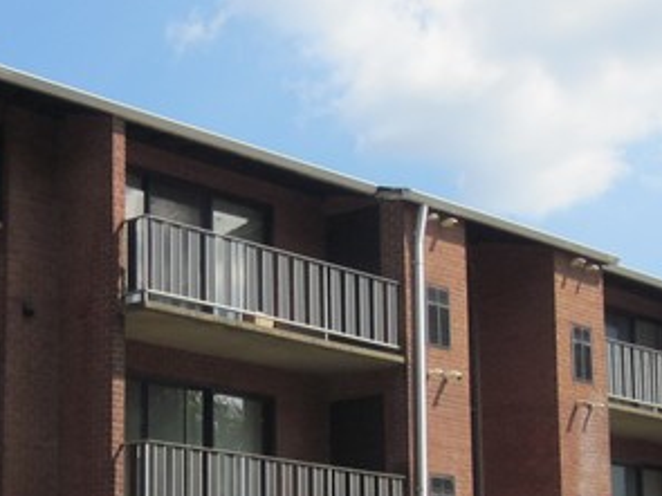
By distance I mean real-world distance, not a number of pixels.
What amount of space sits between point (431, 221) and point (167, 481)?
24.7ft

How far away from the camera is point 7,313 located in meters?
22.7

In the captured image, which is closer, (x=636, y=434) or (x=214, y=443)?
(x=214, y=443)

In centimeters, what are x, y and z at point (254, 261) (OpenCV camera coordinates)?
(-102, 18, 2453)

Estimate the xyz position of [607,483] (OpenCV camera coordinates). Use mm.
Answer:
(4598, 3932, 30710)

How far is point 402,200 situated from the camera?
2730 cm

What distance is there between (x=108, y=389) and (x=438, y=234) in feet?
24.7

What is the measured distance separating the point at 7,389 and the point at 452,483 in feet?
25.8

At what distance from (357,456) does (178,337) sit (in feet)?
13.6

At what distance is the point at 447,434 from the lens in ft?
90.5

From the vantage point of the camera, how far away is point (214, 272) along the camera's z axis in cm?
2381

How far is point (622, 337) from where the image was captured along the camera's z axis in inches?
1369

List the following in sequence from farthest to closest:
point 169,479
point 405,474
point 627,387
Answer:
point 627,387 > point 405,474 > point 169,479

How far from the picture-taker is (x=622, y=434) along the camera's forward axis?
3381cm

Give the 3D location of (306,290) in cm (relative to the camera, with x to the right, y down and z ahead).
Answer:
(-34, 59, 2530)

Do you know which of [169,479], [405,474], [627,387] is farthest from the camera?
[627,387]

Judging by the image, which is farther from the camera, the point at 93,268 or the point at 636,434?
the point at 636,434

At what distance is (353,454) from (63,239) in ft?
20.2

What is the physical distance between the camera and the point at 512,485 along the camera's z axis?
3018 cm

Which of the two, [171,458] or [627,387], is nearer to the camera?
[171,458]

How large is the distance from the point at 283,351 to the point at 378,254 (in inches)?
108

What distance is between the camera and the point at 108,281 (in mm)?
22873

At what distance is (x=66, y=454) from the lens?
75.1 feet
